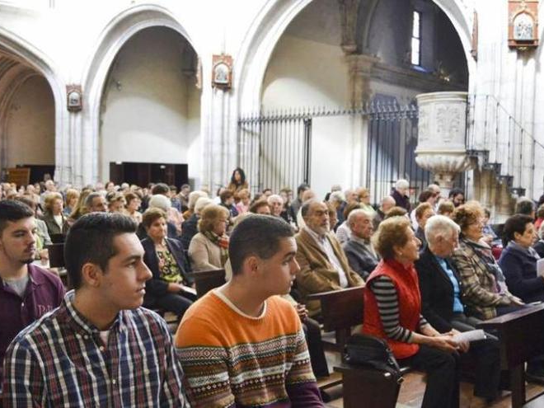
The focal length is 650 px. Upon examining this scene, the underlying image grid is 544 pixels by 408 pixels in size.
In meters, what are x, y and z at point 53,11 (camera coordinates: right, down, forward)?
(-5.89, -5.19, 17.28)

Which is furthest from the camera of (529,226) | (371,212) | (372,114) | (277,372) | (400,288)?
(372,114)

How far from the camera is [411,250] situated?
3.76 metres

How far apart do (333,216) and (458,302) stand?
261 centimetres

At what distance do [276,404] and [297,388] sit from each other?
110 mm

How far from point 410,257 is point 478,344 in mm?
874

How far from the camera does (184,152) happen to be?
59.9ft

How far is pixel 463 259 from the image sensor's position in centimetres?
471

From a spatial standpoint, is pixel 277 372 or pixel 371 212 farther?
pixel 371 212

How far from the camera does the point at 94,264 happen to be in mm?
1891

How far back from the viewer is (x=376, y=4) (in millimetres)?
16154

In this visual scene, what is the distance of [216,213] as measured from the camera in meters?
5.54

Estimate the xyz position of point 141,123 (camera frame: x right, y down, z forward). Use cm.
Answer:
(-363, -224, 1788)

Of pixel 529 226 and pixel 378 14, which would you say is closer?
pixel 529 226

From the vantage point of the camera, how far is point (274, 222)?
2.30 meters

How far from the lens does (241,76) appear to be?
14215 millimetres

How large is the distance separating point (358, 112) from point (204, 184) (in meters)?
4.01

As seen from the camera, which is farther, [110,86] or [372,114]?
[110,86]

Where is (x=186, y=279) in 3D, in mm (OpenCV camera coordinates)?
(-716, 629, 5408)

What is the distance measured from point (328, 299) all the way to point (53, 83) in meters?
15.5

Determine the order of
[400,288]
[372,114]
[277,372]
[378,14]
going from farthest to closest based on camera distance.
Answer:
[378,14] → [372,114] → [400,288] → [277,372]

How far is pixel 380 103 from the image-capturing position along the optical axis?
16.9 meters

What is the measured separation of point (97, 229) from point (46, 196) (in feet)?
19.2
